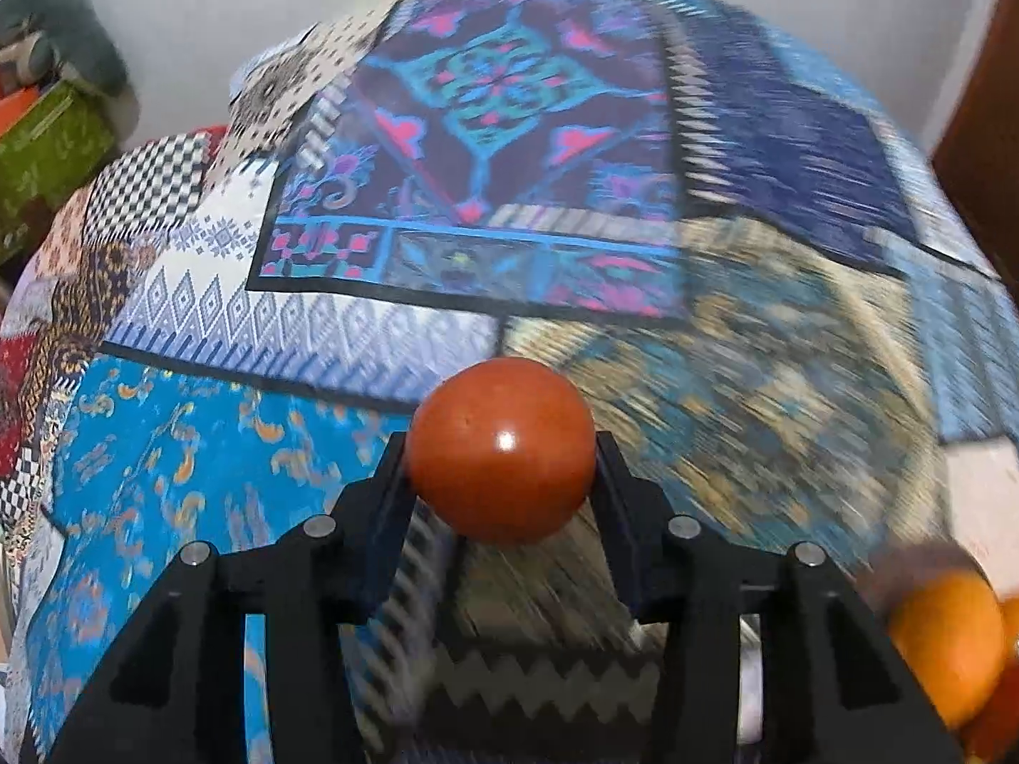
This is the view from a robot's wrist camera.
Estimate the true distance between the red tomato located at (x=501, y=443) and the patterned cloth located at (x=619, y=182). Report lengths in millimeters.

Straight line: 139mm.

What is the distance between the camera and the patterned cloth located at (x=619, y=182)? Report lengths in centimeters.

That's 18.1cm.

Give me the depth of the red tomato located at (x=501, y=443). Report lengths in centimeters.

Maybe 8.7cm.

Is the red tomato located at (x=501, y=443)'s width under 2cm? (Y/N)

N.

